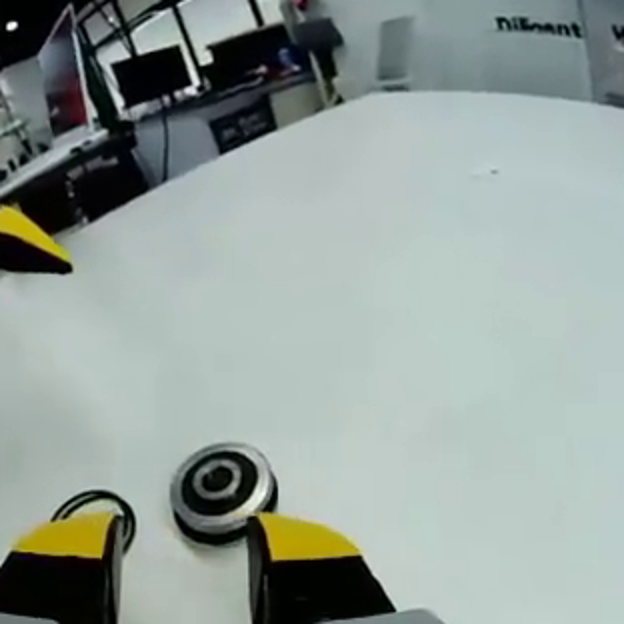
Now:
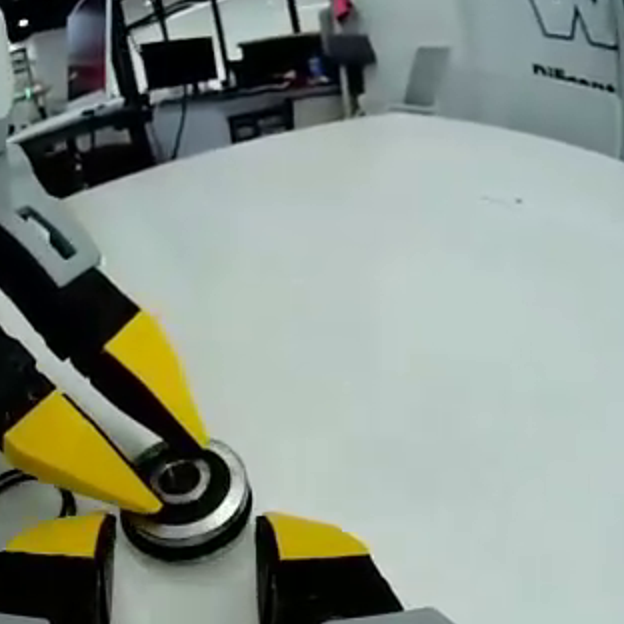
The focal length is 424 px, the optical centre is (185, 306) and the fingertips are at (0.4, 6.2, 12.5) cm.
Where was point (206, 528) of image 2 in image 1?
[241, 516]
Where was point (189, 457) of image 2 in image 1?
[221, 459]
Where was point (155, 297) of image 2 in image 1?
[167, 317]
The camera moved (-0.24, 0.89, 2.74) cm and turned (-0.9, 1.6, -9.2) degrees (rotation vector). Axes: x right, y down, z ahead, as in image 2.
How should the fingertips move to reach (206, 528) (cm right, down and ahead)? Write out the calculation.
Match in image 1: (241, 516)
Lens distortion: too large to triangulate
Estimated depth ≈ 11.0 cm
Right of the camera ≈ 0.6 cm
Down from the camera ≈ 6.4 cm
From the fingertips = (right, down, depth) − fingertips = (0.6, 6.4, 11.0) − (0.4, 6.2, 12.5) = (0.2, 0.2, -1.5) cm
Between the fingers? yes
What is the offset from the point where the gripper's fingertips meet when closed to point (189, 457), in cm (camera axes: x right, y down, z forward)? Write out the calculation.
Match in image 1: (221, 459)
Lens distortion: small
Corrected for the turn = (221, 459) rotated by (0.9, -1.6, 9.2) degrees = (185, 454)
Parallax in x = 185 − 189 = -4 px, too small to triangulate
Estimated depth ≈ 13.1 cm
Right of the camera ≈ 0.1 cm
Down from the camera ≈ 4.9 cm
From the fingertips = (right, down, depth) − fingertips = (0.1, 4.9, 13.1) − (0.4, 6.2, 12.5) = (-0.3, -1.3, 0.6) cm
Between the fingers? maybe
